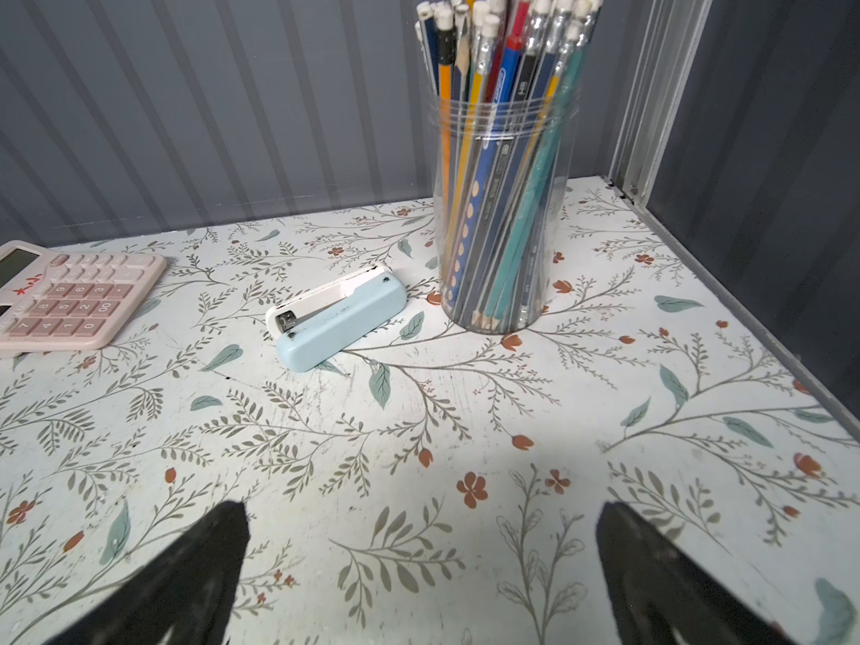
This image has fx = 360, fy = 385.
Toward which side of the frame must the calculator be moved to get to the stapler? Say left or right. right
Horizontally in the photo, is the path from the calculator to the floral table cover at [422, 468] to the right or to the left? right
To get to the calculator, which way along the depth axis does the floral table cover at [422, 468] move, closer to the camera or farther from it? farther
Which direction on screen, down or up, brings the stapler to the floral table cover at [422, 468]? down
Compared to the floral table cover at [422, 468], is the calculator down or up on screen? up
